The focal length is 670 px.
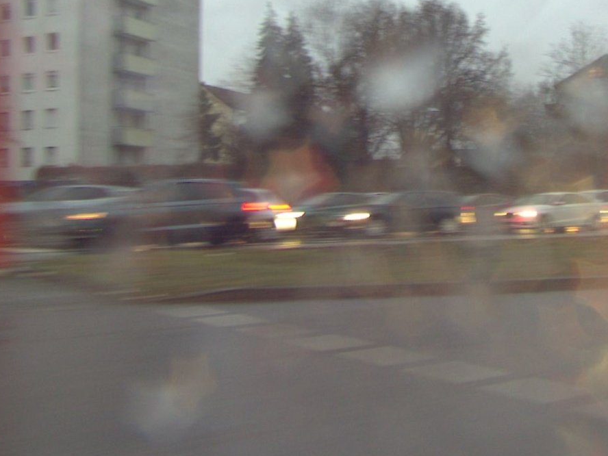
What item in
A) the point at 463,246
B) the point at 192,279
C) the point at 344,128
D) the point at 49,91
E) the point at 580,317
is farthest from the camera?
the point at 49,91

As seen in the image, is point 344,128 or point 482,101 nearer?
point 344,128

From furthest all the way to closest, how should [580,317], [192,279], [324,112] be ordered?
[324,112], [192,279], [580,317]

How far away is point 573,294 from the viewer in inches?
346

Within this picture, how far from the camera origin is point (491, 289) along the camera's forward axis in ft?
29.5

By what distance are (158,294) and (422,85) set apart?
106 ft

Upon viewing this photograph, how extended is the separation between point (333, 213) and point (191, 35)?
44.4 meters

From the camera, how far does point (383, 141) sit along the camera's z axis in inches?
1831

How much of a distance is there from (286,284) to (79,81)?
46.0 meters

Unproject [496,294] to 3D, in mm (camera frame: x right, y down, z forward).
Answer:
(2512, 832, 8708)

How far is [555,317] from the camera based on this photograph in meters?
7.20

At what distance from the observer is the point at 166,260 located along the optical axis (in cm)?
1066

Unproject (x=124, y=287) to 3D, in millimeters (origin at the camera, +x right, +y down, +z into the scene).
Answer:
(-2229, 709, 8688)

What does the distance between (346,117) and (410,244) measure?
25774 mm

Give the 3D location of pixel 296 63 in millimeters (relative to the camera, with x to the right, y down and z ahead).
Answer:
(-396, -8574, 36204)

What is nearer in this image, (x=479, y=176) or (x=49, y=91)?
(x=479, y=176)

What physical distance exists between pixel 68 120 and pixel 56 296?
4535 centimetres

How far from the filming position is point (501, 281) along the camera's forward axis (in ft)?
30.7

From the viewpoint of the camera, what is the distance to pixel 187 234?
32.3ft

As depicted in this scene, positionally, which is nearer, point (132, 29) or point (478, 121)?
point (478, 121)

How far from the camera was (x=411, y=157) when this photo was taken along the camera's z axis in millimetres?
47095

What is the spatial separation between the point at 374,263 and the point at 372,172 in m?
31.5

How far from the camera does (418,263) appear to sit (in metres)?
11.0
